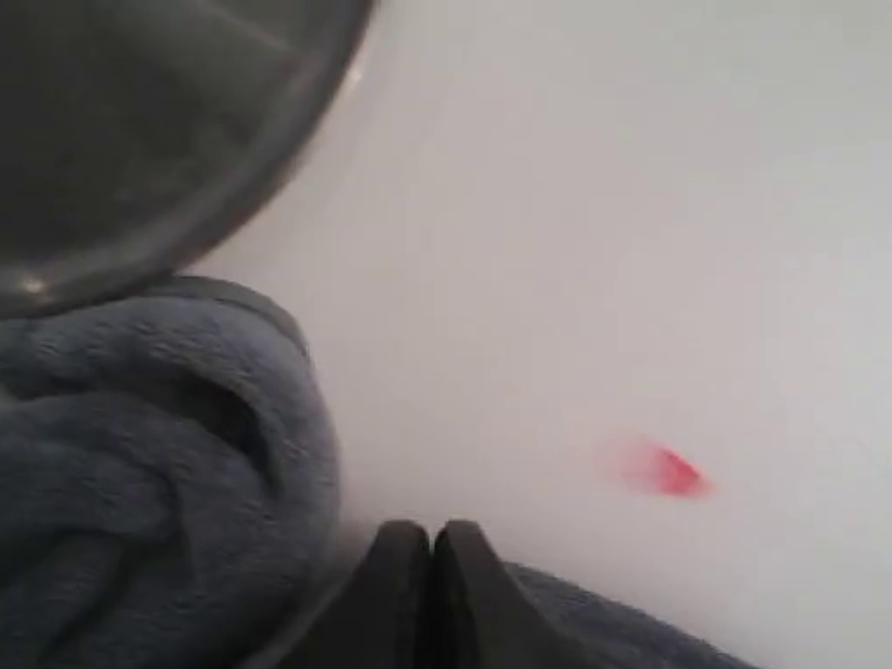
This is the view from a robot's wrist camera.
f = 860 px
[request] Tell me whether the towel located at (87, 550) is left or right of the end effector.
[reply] left
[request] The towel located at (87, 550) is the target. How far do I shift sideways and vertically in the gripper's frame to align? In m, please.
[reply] left: 0.083 metres, down: 0.040 metres
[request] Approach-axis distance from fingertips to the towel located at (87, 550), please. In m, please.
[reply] around 0.089 metres
